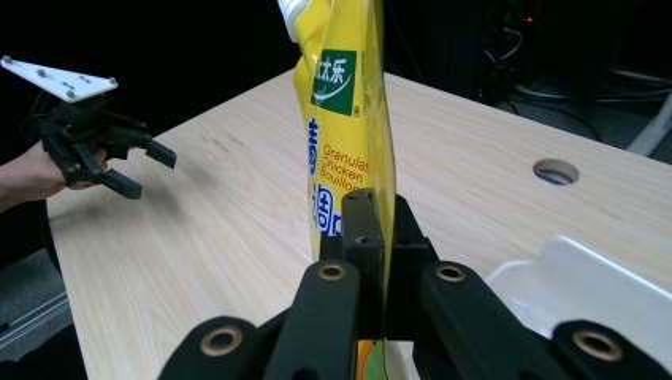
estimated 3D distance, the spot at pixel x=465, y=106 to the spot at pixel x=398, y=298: 51.9 centimetres
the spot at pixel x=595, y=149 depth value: 42.8 centimetres
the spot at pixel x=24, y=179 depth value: 41.1 centimetres
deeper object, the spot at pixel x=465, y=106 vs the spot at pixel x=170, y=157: the spot at pixel x=465, y=106
